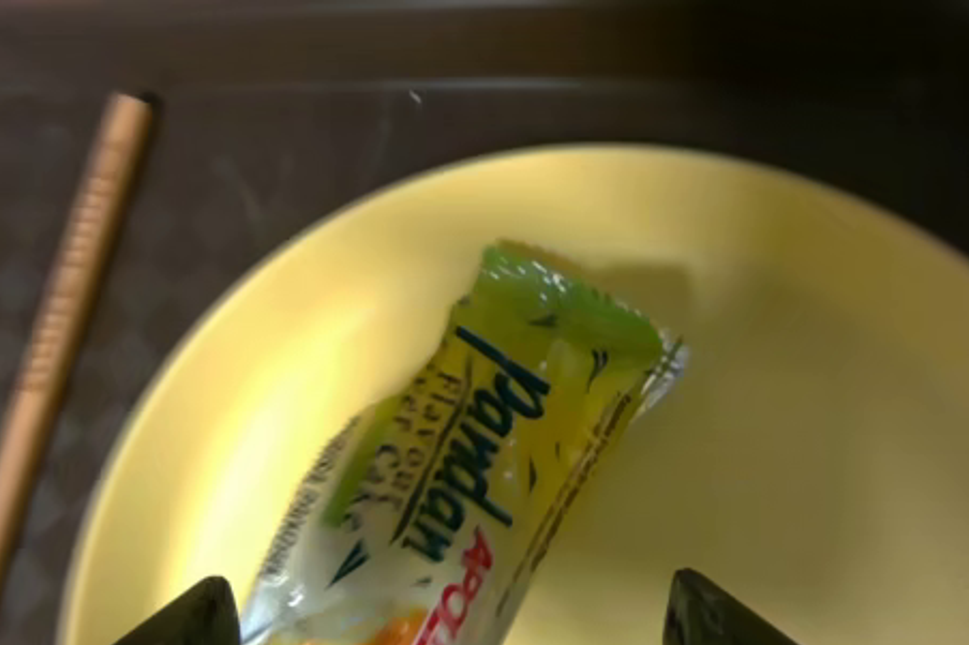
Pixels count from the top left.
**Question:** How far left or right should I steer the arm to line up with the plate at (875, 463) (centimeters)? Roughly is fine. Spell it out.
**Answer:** Right eight centimetres.

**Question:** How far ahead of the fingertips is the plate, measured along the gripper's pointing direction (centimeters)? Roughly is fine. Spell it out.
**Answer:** Three centimetres.

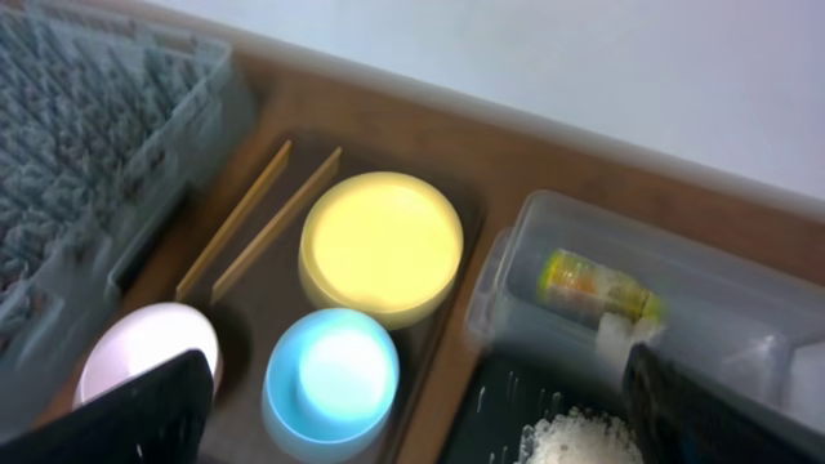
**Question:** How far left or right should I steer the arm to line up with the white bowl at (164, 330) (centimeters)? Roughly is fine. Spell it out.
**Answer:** Left twenty-five centimetres.

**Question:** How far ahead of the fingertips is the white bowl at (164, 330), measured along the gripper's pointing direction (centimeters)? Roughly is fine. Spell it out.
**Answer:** Twenty-seven centimetres.

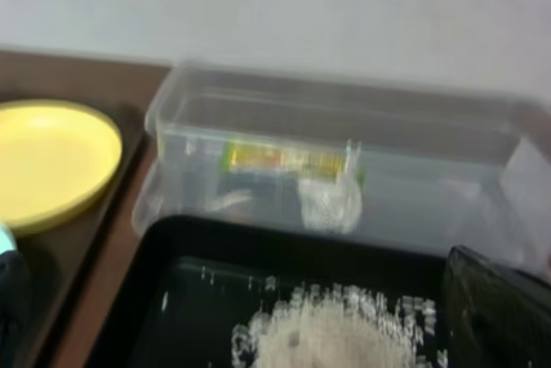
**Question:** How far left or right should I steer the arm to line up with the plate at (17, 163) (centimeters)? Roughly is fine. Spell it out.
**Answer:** Left twenty centimetres.

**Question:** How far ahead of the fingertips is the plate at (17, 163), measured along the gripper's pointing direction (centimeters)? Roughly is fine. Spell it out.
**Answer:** Twenty-seven centimetres.

